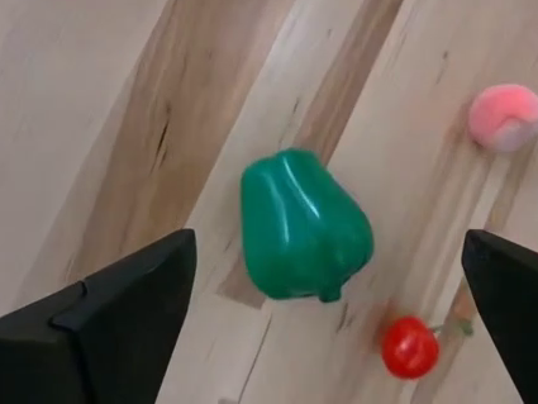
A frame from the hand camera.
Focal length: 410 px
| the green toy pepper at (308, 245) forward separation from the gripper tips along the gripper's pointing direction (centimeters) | 2.9 |
